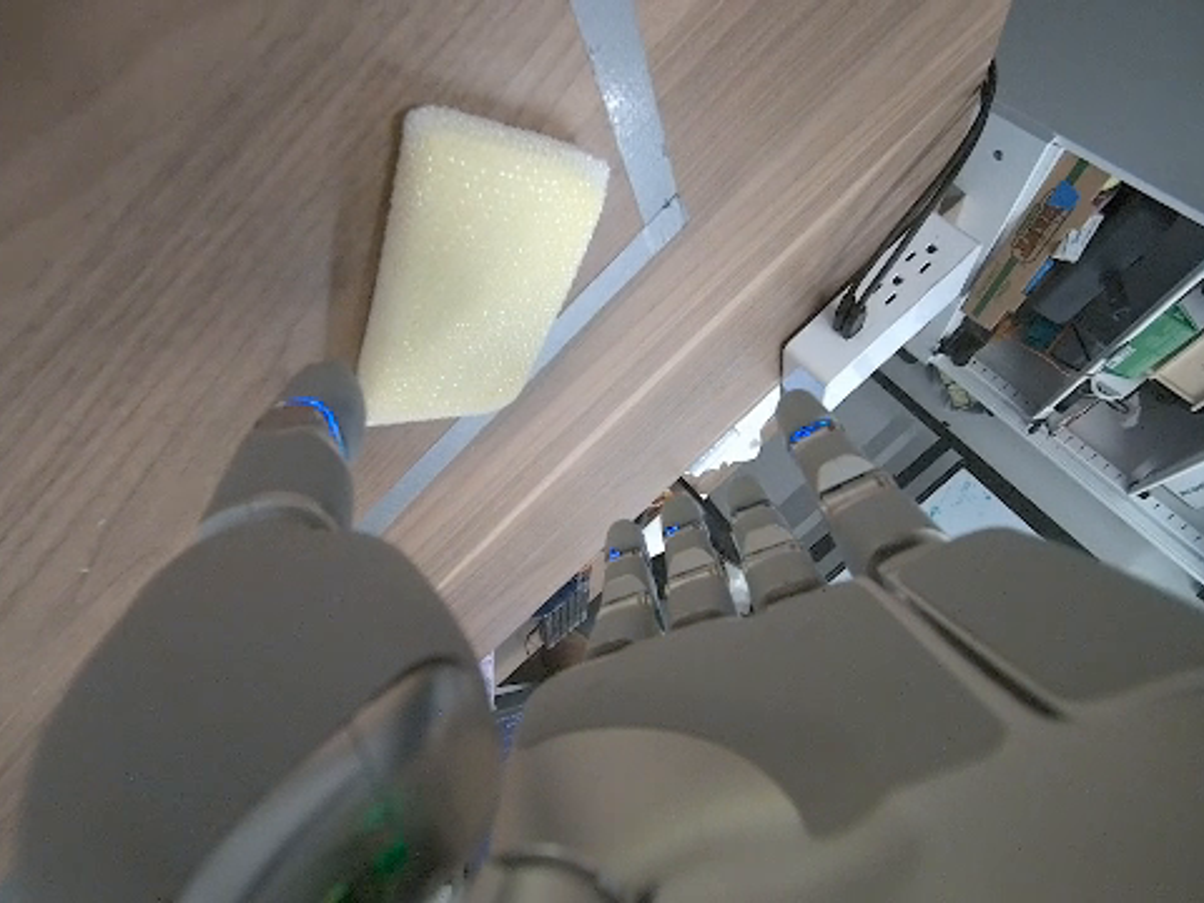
the sponge at (477, 299) how wide
Report lengths in cm. Digits only.
Answer:
6.7
Guess the length of the sponge at (477, 299). Report lengths in cm. Digits only.
Answer:
9.8
How far off is the sponge at (477, 299) from whoever took this picture, in cm? Digits only.
Answer:
19.0
